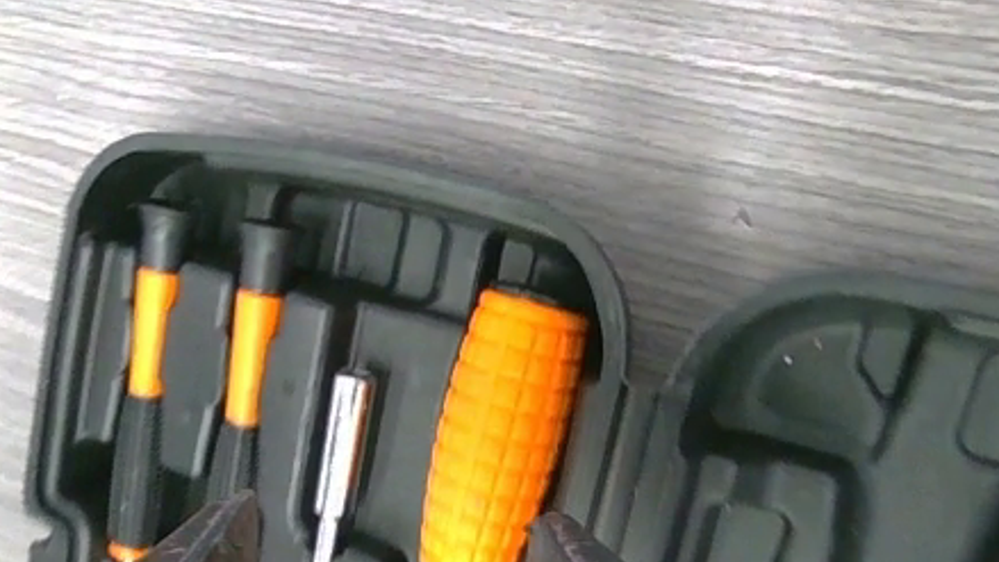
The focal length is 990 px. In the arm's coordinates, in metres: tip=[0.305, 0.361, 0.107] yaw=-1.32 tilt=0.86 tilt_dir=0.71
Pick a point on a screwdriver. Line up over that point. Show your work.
Screwdriver: at (519, 358)
Where the gripper would land: (521, 470)
Gap right in the picture: about 0.000 m
Gap up in the picture: about 0.023 m
Picture right, in the arm's axes = (cos(yaw), sin(yaw)) = (cos(-1.32), sin(-1.32)) = (0.248, -0.969)
Picture up, in the arm's axes = (-sin(yaw), cos(yaw)) = (0.969, 0.248)
Move = gap right * picture right + gap up * picture up = 0.000 * (0.248, -0.969) + 0.023 * (0.969, 0.248) = (0.022, 0.006) m
Target = tip + move = (0.305, 0.361) + (0.022, 0.006) = (0.327, 0.367) m
Length of the move = sqrt(0.022^2 + 0.006^2) = 0.023 m
Lined up to begin with (within 0.02 m)? 0.023 >= 0.02, so no
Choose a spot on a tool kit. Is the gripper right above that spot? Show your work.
Tool kit: at (968, 490)
Where the gripper would land: (521, 470)
Gap right in the picture: about 0.080 m
Gap up in the picture: about 0.001 m
Picture right, in the arm's axes = (cos(yaw), sin(yaw)) = (cos(-1.32), sin(-1.32)) = (0.248, -0.969)
Picture up, in the arm's axes = (-sin(yaw), cos(yaw)) = (0.969, 0.248)
Move = gap right * picture right + gap up * picture up = 0.080 * (0.248, -0.969) + 0.001 * (0.969, 0.248) = (0.021, -0.077) m
Target = tip + move = (0.305, 0.361) + (0.021, -0.077) = (0.326, 0.284) m
Length of the move = sqrt(0.021^2 + (-0.077)^2) = 0.080 m
Lined up (within 0.02 m)? 0.080 >= 0.02, so no
